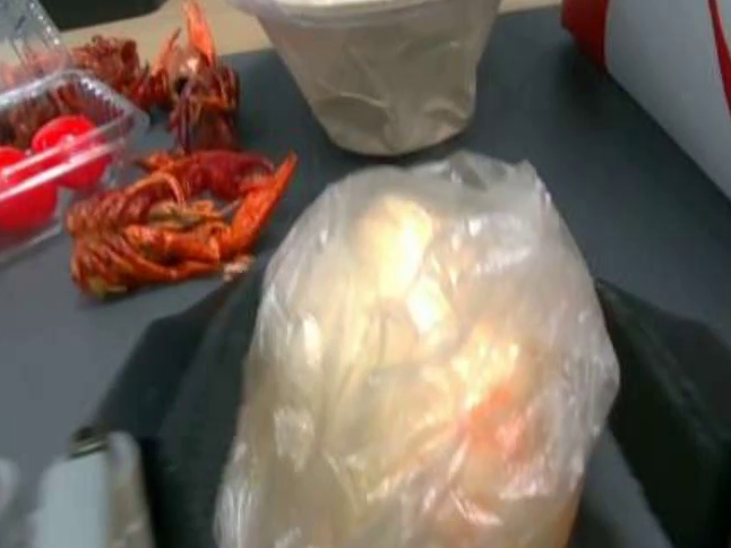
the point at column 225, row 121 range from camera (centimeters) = 28.4
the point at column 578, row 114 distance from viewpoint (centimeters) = 25.8
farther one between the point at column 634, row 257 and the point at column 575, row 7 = point at column 575, row 7
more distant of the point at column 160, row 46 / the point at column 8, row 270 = point at column 160, row 46
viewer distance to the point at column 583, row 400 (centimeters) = 9.7
